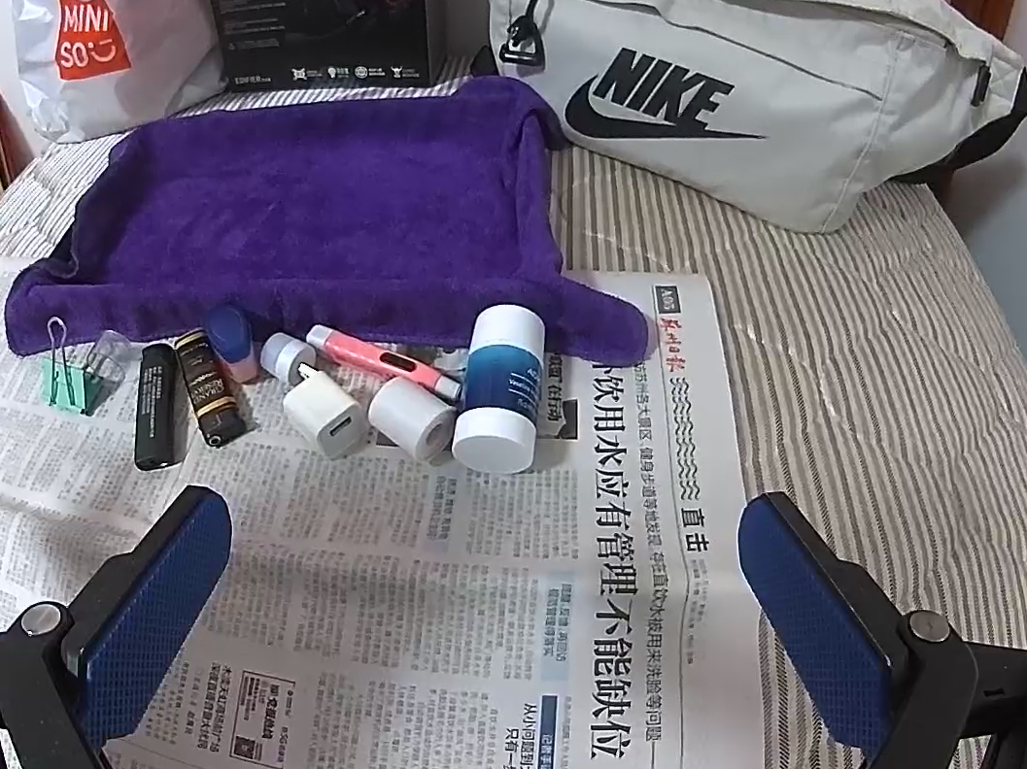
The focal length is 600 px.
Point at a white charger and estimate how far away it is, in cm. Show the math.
Position in the image: (326, 414)
Edges: (295, 386), (360, 445)
Apparent span = sqrt((360 - 295)^2 + (445 - 386)^2) = 88 px
True span ≈ 4.2 cm
Depth = focal length * true span / apparent span = 600 * 4.2 / 88 = 28.6 cm
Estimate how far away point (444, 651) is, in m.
0.209
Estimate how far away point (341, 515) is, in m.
0.251
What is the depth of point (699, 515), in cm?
24.5
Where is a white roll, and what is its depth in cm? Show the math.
Position in the image: (411, 419)
Edges: (374, 392), (449, 445)
Apparent span = sqrt((449 - 374)^2 + (445 - 392)^2) = 92 px
True span ≈ 4.2 cm
Depth = focal length * true span / apparent span = 600 * 4.2 / 92 = 27.4 cm
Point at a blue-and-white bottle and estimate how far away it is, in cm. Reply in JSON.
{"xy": [502, 390], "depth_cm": 25.8}
